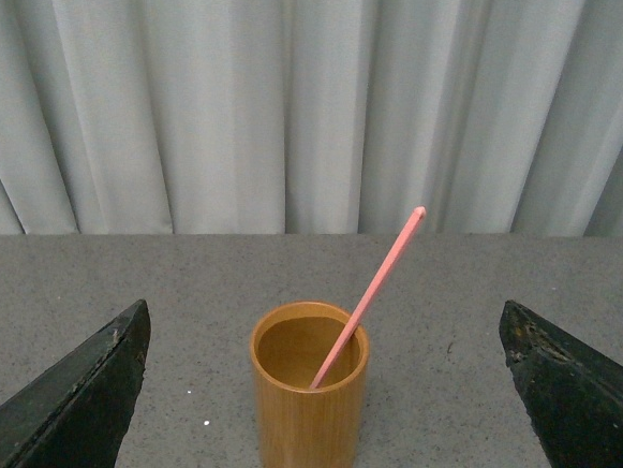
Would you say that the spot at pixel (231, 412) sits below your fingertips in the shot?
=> yes
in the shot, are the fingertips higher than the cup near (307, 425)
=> yes
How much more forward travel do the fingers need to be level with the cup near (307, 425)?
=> 9.7 cm
